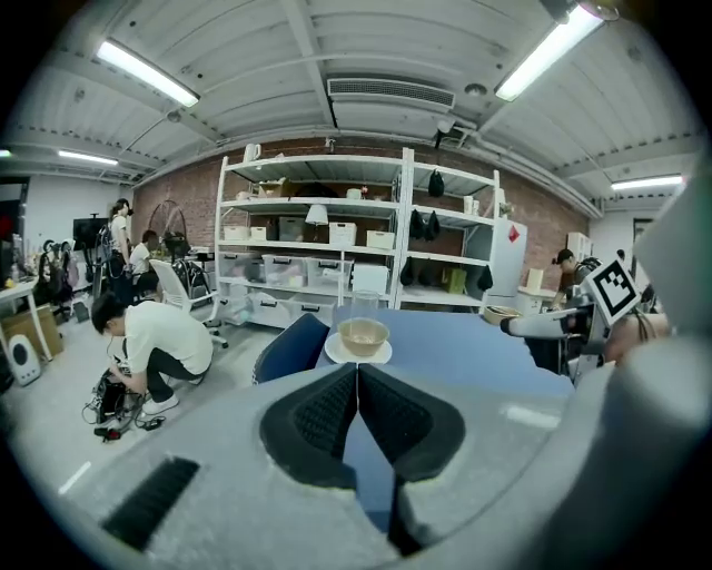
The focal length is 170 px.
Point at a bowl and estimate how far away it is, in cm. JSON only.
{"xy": [362, 335], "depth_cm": 36.9}
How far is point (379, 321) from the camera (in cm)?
55.2
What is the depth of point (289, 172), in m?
1.669
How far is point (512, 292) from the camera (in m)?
1.558
